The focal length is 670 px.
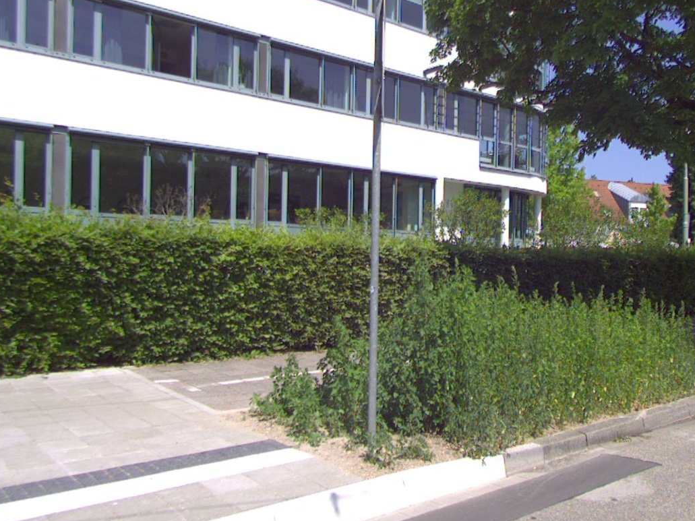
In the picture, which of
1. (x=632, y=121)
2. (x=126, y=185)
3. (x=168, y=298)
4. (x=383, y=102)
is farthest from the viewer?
(x=126, y=185)

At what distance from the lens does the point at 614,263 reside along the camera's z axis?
14.8m

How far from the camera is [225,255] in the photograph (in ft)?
29.0

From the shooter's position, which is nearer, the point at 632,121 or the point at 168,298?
the point at 168,298

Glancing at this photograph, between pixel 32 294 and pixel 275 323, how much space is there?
3.23m

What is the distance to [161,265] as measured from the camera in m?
8.53

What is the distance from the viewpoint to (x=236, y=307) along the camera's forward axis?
30.6 feet

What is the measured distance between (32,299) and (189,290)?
1878 millimetres

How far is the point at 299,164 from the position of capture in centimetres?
1920

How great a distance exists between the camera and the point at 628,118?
31.3ft

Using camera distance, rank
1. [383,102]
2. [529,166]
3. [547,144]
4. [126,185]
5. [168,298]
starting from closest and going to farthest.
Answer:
[383,102] → [168,298] → [126,185] → [529,166] → [547,144]

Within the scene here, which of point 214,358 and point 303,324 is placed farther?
point 303,324

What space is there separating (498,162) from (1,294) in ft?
64.4

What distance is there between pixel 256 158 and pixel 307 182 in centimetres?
699

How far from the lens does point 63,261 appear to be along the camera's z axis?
7821mm

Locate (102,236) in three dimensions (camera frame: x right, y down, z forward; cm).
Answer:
(-282, -26, 789)

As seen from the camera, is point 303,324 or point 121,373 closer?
point 121,373

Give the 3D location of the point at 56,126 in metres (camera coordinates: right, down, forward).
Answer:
(-6.50, -2.90, 15.40)

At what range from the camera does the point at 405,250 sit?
36.3 feet

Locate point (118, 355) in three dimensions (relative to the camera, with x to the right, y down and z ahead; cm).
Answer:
(-281, 113, 843)

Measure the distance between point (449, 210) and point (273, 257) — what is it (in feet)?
50.1

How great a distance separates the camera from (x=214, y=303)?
9042mm

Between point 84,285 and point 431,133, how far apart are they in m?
16.1
